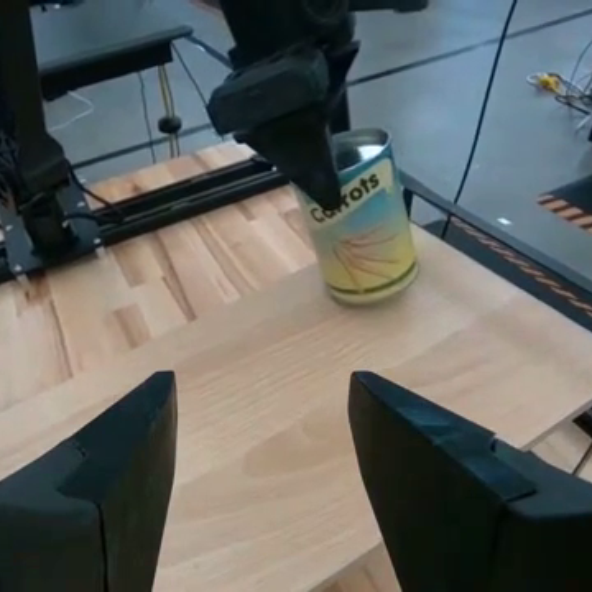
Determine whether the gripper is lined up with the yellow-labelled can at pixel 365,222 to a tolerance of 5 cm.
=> No.
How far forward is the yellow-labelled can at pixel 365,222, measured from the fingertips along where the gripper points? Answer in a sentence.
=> Along the tool axis, the yellow-labelled can at pixel 365,222 sits beyond the tool tip by 242 mm.
